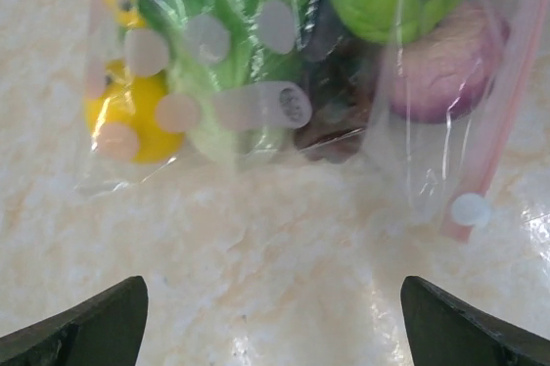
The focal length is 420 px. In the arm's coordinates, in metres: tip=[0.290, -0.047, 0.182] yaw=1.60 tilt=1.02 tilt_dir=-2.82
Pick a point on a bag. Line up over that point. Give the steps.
Bag: at (244, 74)
Where the gripper would land: (378, 273)
Error right in the picture ≈ -0.046 m
Error up in the picture ≈ 0.106 m
Picture right, in the arm's axes = (cos(yaw), sin(yaw)) = (cos(1.60), sin(1.60)) = (-0.029, 1.000)
Picture up, in the arm's axes = (-sin(yaw), cos(yaw)) = (-1.000, -0.029)
Move = error right · picture right + error up · picture up = -0.046 · (-0.029, 1.000) + 0.106 · (-1.000, -0.029) = (-0.105, -0.049) m
New position = tip + move = (0.290, -0.047) + (-0.105, -0.049) = (0.185, -0.096) m
Length of the move = √((-0.105)² + (-0.049)²) = 0.116 m
Lined up before moving (within 0.02 m)? 0.116 ≥ 0.02, so no
